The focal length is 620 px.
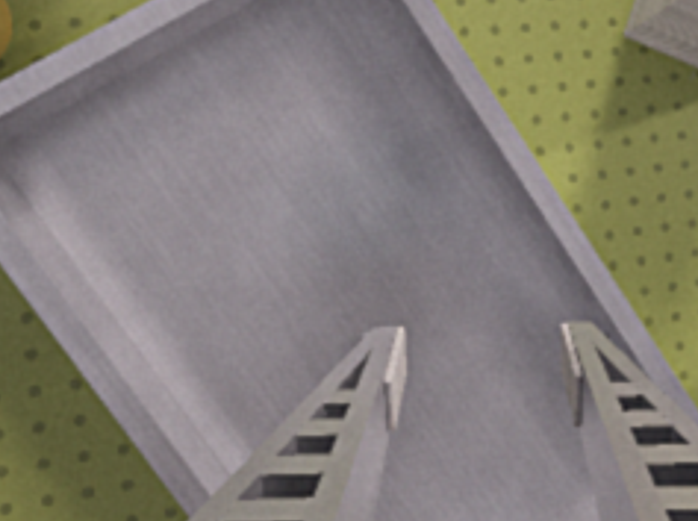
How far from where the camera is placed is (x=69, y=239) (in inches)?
8.52

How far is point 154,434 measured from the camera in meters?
0.20

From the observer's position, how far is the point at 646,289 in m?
0.21

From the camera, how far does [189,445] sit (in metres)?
0.21

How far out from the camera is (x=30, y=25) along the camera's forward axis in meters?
0.21

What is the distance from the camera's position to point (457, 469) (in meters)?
0.22

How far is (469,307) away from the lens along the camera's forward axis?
0.21m

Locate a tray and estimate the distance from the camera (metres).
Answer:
(281,242), 0.214 metres
